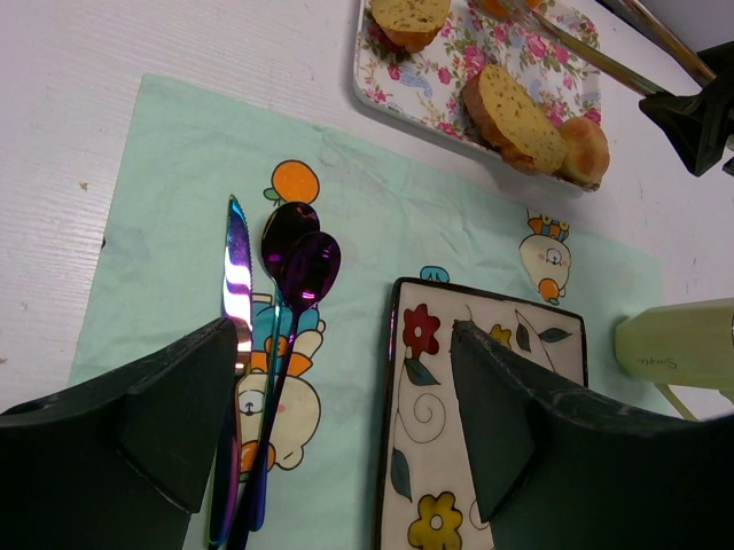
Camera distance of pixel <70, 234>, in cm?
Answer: roughly 25.3 cm
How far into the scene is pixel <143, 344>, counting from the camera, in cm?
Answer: roughly 26.2 cm
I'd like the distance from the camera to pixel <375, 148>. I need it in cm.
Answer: roughly 35.9 cm
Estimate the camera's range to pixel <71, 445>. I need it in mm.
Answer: roughly 64 mm
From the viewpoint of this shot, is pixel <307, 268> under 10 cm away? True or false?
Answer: false
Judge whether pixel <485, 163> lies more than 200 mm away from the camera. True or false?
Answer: true
